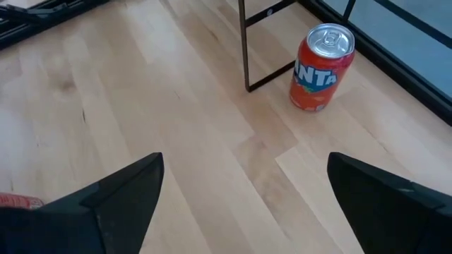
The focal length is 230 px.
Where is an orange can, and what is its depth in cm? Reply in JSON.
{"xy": [319, 68], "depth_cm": 27.4}
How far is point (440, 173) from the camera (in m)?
0.30
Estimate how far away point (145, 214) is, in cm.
8.7
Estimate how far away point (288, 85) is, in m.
0.39
